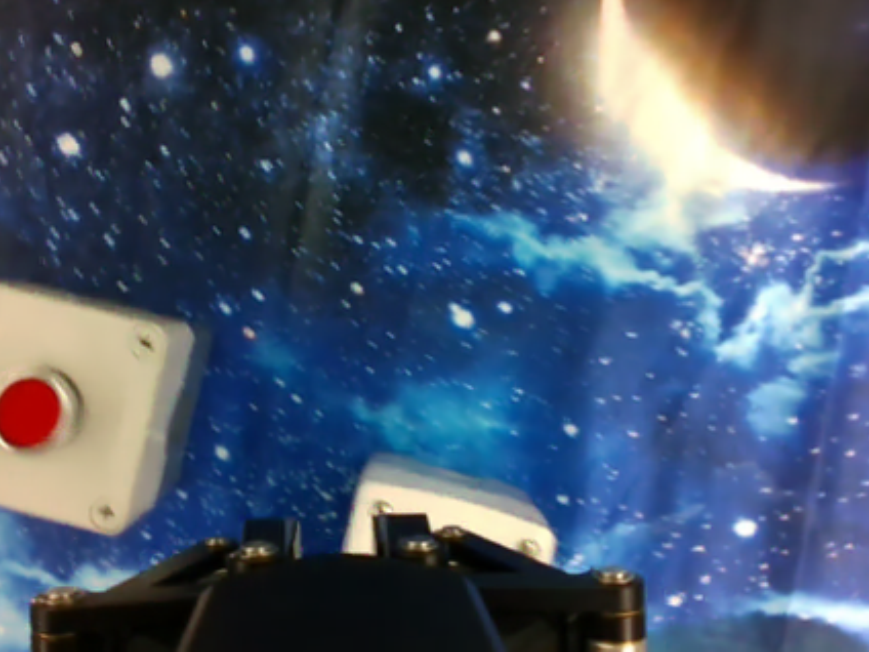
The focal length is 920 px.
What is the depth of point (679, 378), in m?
0.392
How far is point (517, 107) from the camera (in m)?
0.397
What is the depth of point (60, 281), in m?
0.410
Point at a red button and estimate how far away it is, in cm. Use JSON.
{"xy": [29, 406], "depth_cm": 31.5}
